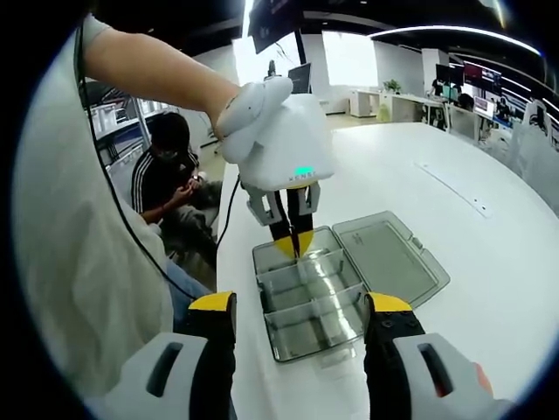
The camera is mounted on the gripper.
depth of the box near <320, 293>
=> 0.233 metres
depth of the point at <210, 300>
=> 0.087 metres
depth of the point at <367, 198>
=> 0.377 metres
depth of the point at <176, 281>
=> 0.290 metres
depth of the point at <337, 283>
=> 0.240 metres
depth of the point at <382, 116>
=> 3.379 metres
